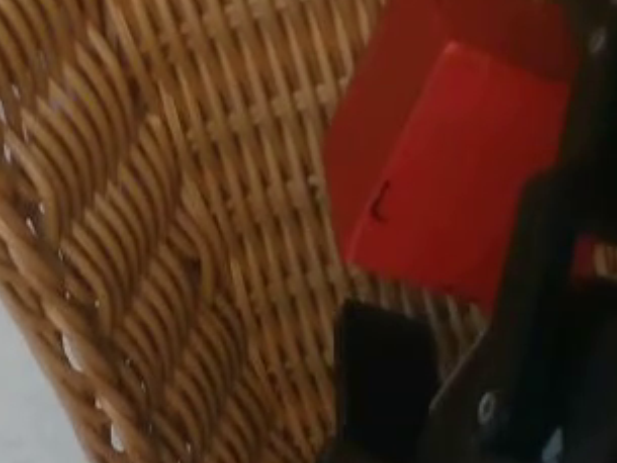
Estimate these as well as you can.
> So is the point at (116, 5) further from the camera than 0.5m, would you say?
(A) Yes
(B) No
B
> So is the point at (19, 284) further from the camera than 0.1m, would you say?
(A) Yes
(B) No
A
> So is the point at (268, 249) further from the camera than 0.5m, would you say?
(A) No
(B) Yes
A
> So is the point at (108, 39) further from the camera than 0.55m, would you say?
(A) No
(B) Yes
A
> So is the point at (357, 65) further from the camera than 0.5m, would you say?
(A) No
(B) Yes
A
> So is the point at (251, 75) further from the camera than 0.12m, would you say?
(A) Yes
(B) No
A
